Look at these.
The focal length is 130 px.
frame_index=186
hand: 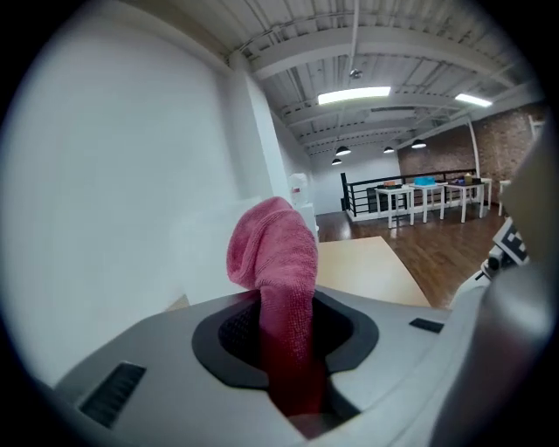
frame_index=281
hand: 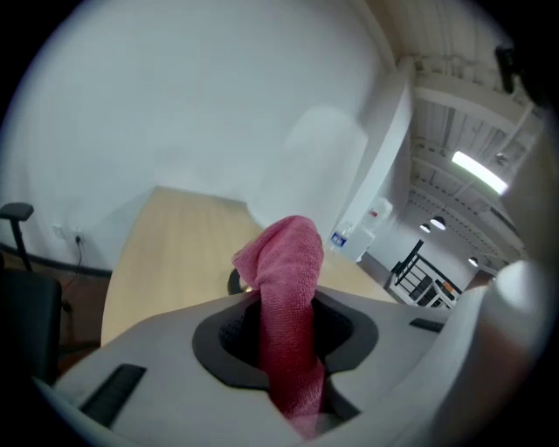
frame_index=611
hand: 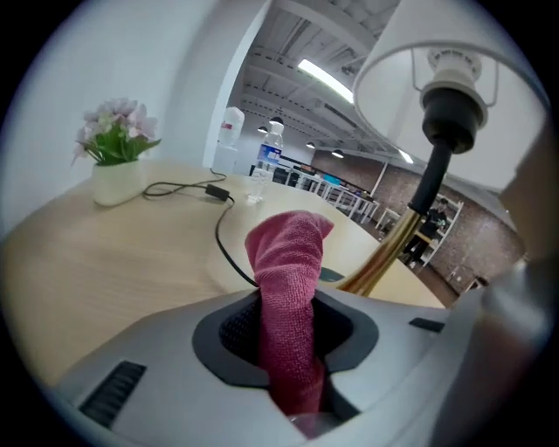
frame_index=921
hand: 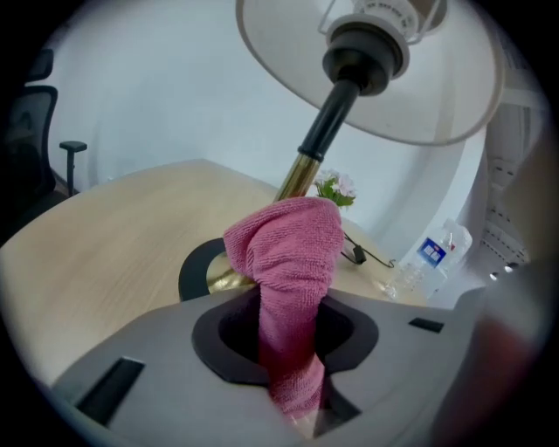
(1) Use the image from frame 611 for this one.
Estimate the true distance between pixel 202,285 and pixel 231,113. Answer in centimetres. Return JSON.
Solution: {"value_cm": 186.5}
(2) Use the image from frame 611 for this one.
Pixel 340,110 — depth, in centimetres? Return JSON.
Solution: {"value_cm": 290.4}
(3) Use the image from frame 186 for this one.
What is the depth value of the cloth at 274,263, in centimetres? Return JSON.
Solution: {"value_cm": 9.7}
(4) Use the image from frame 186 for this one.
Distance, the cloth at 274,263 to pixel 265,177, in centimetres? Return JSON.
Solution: {"value_cm": 121.2}
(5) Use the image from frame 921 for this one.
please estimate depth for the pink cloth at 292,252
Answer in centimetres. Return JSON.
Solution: {"value_cm": 7.8}
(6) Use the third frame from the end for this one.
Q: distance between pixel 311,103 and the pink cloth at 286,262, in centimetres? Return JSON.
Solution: {"value_cm": 103.0}
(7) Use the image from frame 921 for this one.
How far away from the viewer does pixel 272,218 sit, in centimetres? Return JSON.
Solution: {"value_cm": 9.1}
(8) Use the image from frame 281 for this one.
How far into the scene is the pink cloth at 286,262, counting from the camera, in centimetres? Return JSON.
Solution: {"value_cm": 9.4}
